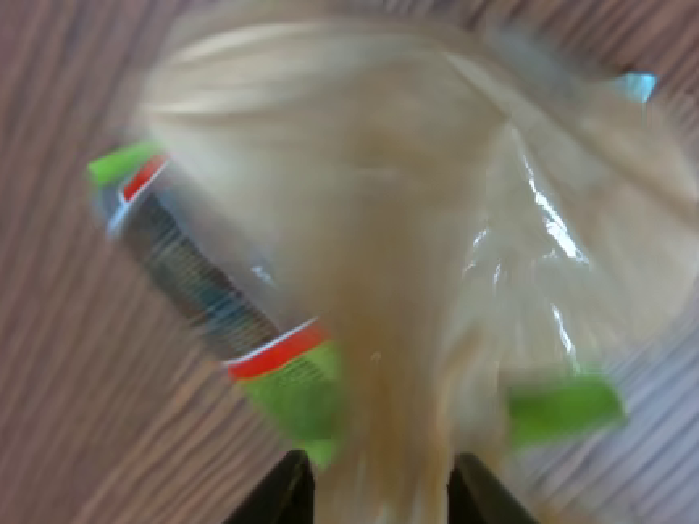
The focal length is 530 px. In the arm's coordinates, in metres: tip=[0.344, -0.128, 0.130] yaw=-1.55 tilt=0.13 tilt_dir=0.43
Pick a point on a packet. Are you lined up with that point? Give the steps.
Packet: at (415, 210)
Going straight down, the gripper lands at: (395, 278)
Gap right in the picture ~ 0.008 m
Gap up in the picture ~ 0.028 m
Picture right, in the arm's axes = (cos(yaw), sin(yaw)) = (cos(-1.55), sin(-1.55)) = (0.021, -1.000)
Picture up, in the arm's axes = (-sin(yaw), cos(yaw)) = (1.000, 0.021)
Move = gap right * picture right + gap up * picture up = 0.008 * (0.021, -1.000) + 0.028 * (1.000, 0.021) = (0.028, -0.007) m
Target = tip + move = (0.344, -0.128) + (0.028, -0.007) = (0.372, -0.135) m
Length of the move = sqrt(0.028**2 + (-0.007)**2) = 0.029 m
Lined up (within 0.02 m)? 0.029 >= 0.02, so no
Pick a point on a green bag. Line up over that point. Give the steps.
Green bag: at (289, 387)
Going straight down, the gripper lands at: (395, 278)
Gap right in the picture ~ -0.046 m
Gap up in the picture ~ -0.054 m
Picture right, in the arm's axes = (cos(yaw), sin(yaw)) = (cos(-1.55), sin(-1.55)) = (0.021, -1.000)
Picture up, in the arm's axes = (-sin(yaw), cos(yaw)) = (1.000, 0.021)
Move = gap right * picture right + gap up * picture up = -0.046 * (0.021, -1.000) + (-0.054) * (1.000, 0.021) = (-0.055, 0.045) m
Target = tip + move = (0.344, -0.128) + (-0.055, 0.045) = (0.289, -0.083) m
Length of the move = sqrt((-0.055)**2 + 0.045**2) = 0.071 m
Lined up already (within 0.02 m)? 0.071 >= 0.02, so no
